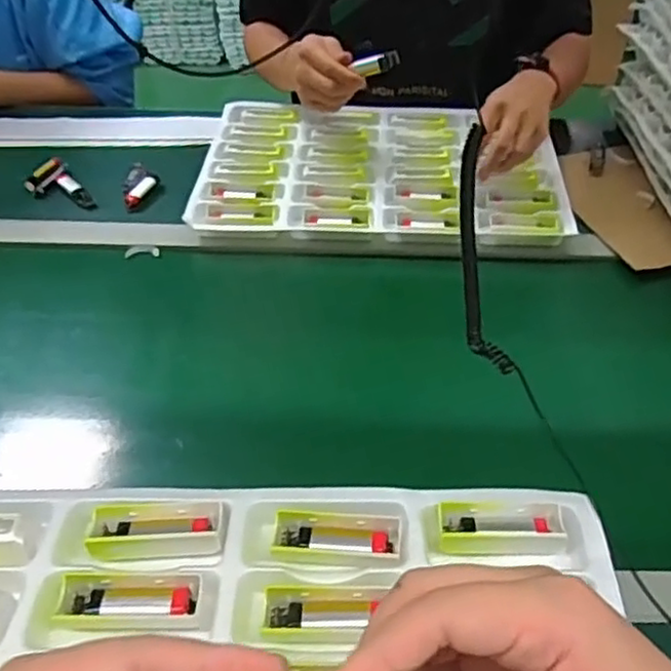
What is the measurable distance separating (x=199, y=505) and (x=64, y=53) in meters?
0.925

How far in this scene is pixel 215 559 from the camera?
0.425 meters

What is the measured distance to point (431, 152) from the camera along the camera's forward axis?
0.948m

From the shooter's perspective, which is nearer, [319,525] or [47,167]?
[319,525]

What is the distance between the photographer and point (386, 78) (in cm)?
102.6

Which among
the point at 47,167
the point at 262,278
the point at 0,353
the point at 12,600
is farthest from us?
the point at 47,167

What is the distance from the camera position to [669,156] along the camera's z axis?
829mm

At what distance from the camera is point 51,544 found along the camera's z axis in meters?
0.428

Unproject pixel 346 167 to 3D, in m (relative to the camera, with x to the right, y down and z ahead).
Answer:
(0.016, -0.221, 0.930)

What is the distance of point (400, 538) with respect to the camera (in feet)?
1.391

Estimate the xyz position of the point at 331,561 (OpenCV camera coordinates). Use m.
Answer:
(-0.002, 0.138, 0.414)

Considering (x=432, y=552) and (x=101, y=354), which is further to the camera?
(x=101, y=354)

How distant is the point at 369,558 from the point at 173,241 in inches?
21.09

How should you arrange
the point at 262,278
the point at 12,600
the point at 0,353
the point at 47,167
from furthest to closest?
the point at 47,167 → the point at 262,278 → the point at 0,353 → the point at 12,600

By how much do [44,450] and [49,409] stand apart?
0.183ft

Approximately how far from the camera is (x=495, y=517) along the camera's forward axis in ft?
1.421

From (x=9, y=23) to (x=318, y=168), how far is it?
1.794ft

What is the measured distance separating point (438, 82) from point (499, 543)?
0.783 m

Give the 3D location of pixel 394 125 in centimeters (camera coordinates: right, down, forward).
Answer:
(8.6, -30.0, 100.8)

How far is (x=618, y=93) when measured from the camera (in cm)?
96.4

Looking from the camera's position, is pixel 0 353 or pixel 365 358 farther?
pixel 365 358

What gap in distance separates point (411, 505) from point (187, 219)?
1.732ft

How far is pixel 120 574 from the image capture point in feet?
1.334
